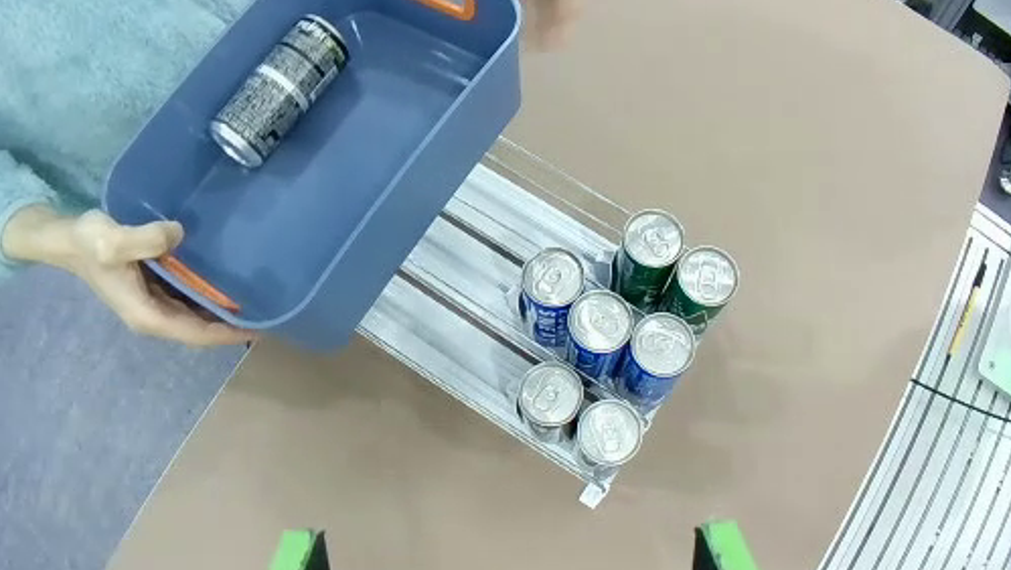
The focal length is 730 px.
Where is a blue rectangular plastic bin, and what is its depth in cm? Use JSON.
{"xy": [300, 240], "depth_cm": 54.6}
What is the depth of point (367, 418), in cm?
69.6
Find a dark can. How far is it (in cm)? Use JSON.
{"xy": [598, 317], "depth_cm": 56.7}
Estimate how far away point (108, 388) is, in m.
1.62
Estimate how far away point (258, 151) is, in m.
0.54
